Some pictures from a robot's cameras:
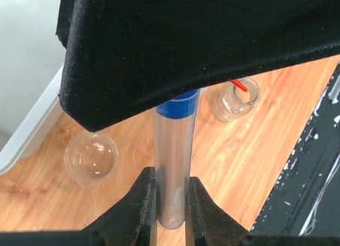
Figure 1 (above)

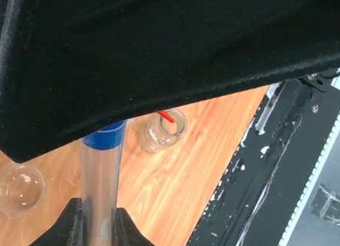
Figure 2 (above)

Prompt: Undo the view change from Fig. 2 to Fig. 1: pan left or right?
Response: right

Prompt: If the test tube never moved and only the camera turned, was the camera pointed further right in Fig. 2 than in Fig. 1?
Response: yes

